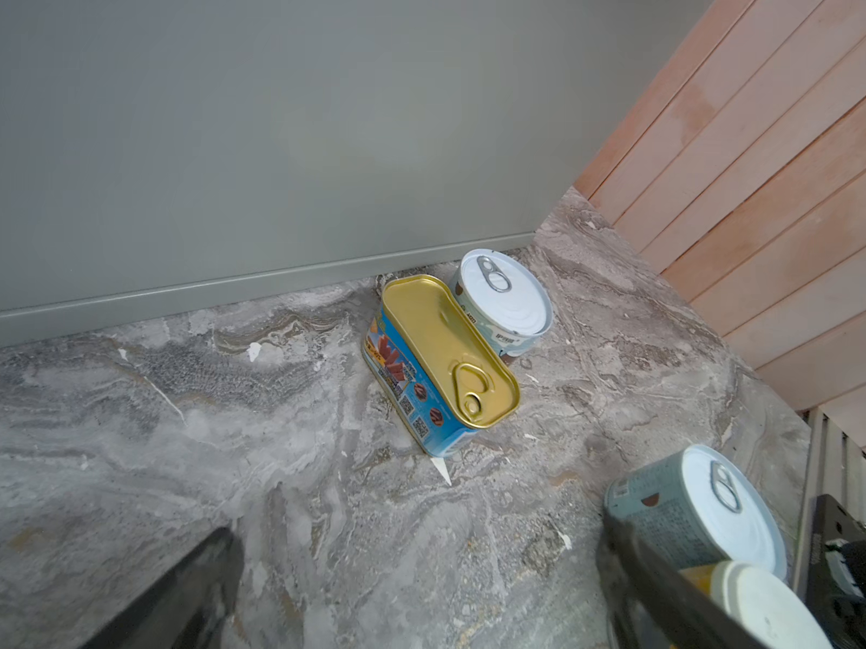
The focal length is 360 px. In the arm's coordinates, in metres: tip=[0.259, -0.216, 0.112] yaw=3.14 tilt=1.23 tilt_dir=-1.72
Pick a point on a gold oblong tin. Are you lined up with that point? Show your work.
Gold oblong tin: pixel (475, 382)
Where the gripper would land if lowered straight down: (325, 606)
Error right in the image ≈ 0.062 m
Error up in the image ≈ 0.098 m
Image right, in the arm's axes = (cos(yaw), sin(yaw)) = (cos(3.14), sin(3.14)) = (-1.000, 0.002)
Image up, in the arm's axes = (-sin(yaw), cos(yaw)) = (-0.002, -1.000)
Move = error right × image right + error up × image up = 0.062 × (-1.000, 0.002) + 0.098 × (-0.002, -1.000) = (-0.062, -0.098) m
New position = tip + move = (0.259, -0.216) + (-0.062, -0.098) = (0.197, -0.314) m
Distance to move = √((-0.062)² + (-0.098)²) = 0.116 m
Lined up (within 0.02 m)? 0.116 ≥ 0.02, so no
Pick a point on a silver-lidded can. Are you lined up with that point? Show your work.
Silver-lidded can: pixel (500, 296)
Where the gripper would land if lowered straight down: (325, 606)
Error right in the image ≈ 0.082 m
Error up in the image ≈ 0.161 m
Image right, in the arm's axes = (cos(yaw), sin(yaw)) = (cos(3.14), sin(3.14)) = (-1.000, 0.002)
Image up, in the arm's axes = (-sin(yaw), cos(yaw)) = (-0.002, -1.000)
Move = error right × image right + error up × image up = 0.082 × (-1.000, 0.002) + 0.161 × (-0.002, -1.000) = (-0.082, -0.161) m
New position = tip + move = (0.259, -0.216) + (-0.082, -0.161) = (0.177, -0.377) m
Distance to move = √((-0.082)² + (-0.161)²) = 0.181 m
Lined up (within 0.02 m)? 0.181 ≥ 0.02, so no
